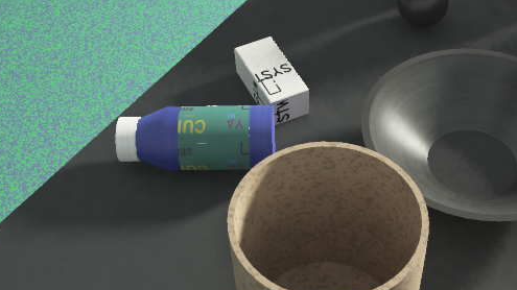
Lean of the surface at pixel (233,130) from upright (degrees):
59
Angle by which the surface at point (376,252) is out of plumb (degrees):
2
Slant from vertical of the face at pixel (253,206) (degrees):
0
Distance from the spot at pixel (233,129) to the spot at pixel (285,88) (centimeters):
6.4
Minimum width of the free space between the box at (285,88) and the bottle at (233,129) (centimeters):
0.8
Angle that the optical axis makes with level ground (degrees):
48
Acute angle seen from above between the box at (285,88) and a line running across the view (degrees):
66
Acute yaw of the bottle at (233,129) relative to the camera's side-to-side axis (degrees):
2
